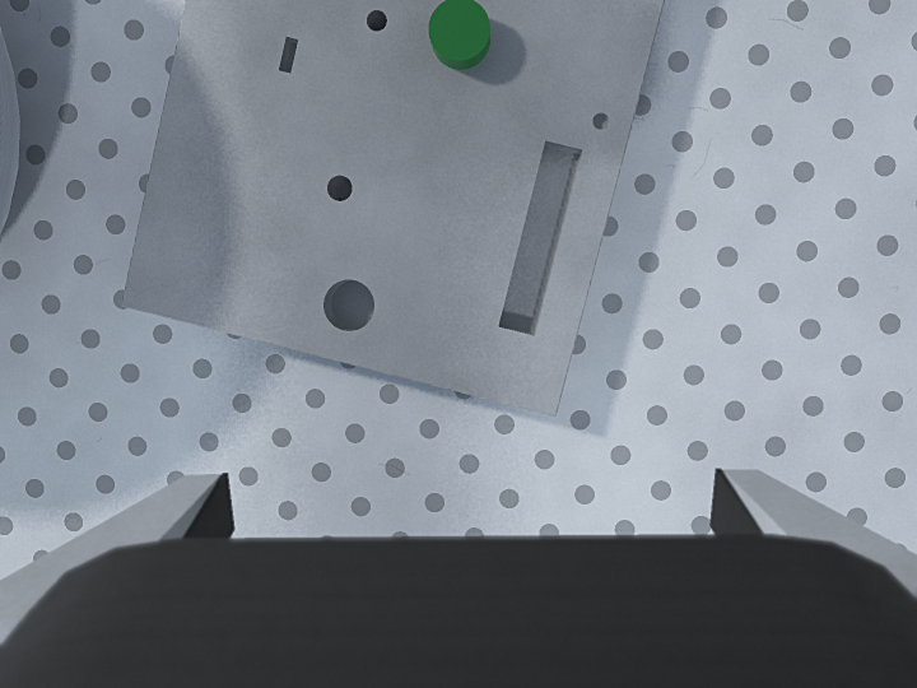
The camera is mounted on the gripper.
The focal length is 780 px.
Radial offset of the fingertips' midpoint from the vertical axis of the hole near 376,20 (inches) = 5.3
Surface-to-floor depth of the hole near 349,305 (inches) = 0.5
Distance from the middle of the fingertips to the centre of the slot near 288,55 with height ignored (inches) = 5.3
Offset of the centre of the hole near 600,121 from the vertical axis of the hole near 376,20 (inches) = 3.3
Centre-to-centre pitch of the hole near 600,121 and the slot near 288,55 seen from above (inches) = 4.3
